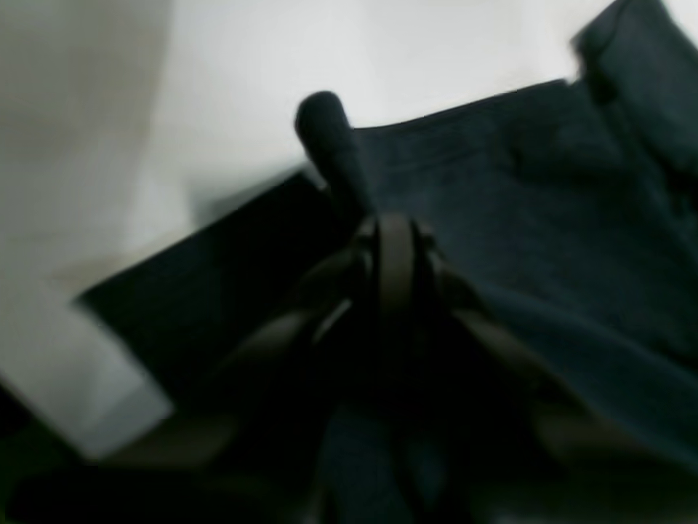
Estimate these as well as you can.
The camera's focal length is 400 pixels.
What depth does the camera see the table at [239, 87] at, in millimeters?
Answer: around 191 mm
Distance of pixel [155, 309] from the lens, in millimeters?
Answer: around 156 mm
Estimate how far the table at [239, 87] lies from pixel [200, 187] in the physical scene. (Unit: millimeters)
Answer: around 53 mm
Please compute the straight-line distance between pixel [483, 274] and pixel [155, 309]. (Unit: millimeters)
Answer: around 141 mm
